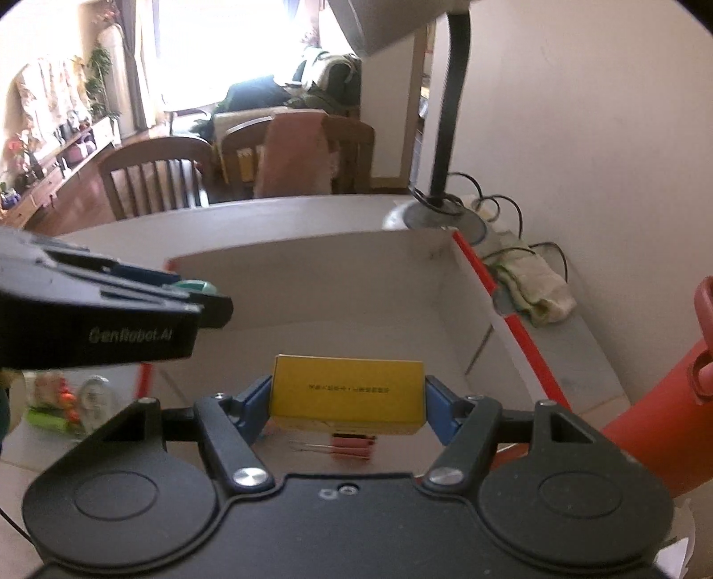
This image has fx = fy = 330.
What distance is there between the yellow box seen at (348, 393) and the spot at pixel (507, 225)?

about 547 mm

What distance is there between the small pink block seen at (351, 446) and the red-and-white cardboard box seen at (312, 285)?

about 153 mm

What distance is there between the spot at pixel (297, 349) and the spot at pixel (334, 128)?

about 743 mm

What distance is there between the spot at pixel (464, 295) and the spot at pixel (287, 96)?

about 2116 mm

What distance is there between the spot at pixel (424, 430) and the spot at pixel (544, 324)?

about 212 mm

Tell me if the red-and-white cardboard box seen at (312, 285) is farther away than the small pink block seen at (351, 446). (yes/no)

yes

